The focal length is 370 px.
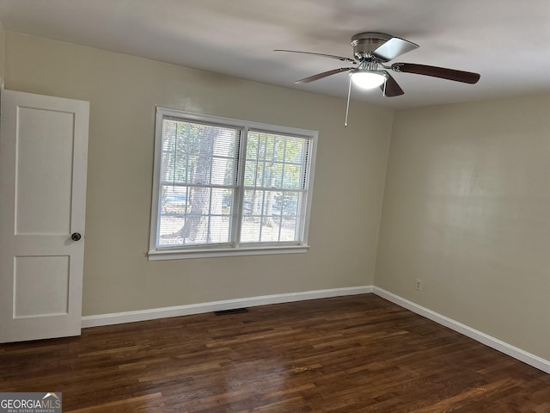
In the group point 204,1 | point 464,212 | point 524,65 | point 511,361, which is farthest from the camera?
point 464,212

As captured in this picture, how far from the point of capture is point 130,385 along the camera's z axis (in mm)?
2549

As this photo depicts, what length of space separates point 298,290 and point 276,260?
53 centimetres

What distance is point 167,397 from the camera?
2.46m

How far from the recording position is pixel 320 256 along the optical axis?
462 cm

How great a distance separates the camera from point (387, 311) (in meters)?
4.40

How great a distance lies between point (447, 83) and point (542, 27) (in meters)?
1.31

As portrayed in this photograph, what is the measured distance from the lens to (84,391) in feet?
8.00

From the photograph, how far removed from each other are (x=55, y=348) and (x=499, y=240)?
163 inches

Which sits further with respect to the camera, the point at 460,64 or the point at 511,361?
the point at 511,361

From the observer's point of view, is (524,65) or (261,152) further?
(261,152)

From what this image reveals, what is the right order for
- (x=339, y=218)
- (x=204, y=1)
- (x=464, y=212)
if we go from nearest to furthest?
(x=204, y=1), (x=464, y=212), (x=339, y=218)

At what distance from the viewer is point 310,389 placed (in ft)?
8.77

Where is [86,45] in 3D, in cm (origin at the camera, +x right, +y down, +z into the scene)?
(-159, -135, 307)

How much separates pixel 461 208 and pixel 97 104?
3.81m

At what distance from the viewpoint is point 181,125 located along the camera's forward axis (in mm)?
3602

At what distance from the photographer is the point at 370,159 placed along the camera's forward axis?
15.8 ft

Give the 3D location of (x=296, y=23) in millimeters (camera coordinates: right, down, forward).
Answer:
(134, -1117, 2234)

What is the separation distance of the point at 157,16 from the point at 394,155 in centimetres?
348

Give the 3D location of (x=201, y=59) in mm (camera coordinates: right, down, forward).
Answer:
(-644, -1284, 3203)

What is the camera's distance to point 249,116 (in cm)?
390

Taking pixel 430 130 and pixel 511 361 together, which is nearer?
pixel 511 361

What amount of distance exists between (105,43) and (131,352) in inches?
99.4
